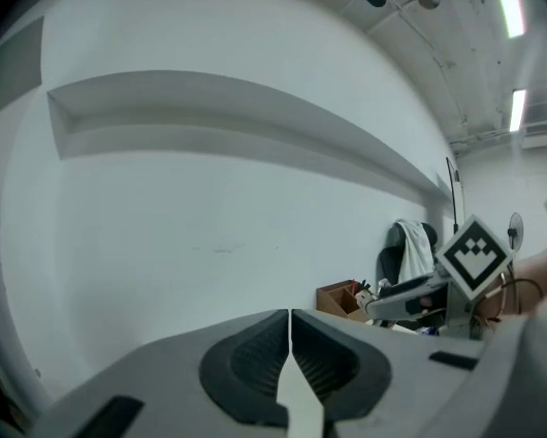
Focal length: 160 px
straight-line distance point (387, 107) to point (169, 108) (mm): 1049
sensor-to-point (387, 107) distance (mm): 658
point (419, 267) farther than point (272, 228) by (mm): 105
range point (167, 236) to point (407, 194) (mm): 1487
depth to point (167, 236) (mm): 400
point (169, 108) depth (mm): 412
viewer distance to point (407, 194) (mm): 978
